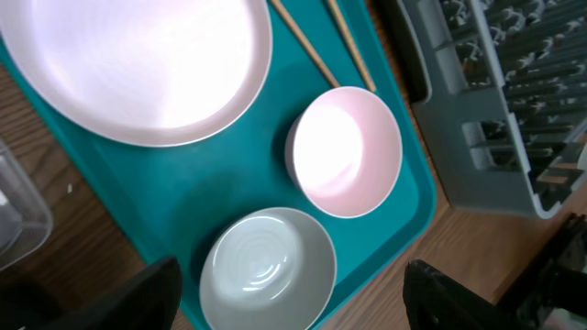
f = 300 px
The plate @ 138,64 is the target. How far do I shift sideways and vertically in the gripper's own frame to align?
4.9 in to the left / 1.6 in up

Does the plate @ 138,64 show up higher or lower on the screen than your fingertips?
higher

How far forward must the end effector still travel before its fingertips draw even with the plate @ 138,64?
roughly 7.0 in

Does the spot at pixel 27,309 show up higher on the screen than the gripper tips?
no

